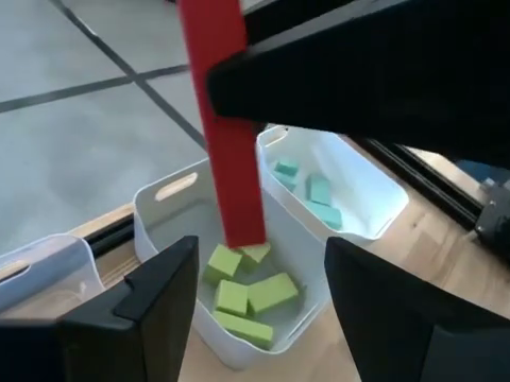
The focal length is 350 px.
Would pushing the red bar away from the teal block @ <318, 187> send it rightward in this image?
no
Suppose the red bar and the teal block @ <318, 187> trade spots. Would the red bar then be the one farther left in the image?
no
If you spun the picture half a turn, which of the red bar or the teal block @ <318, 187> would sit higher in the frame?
the teal block
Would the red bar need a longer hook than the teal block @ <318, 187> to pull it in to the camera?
no
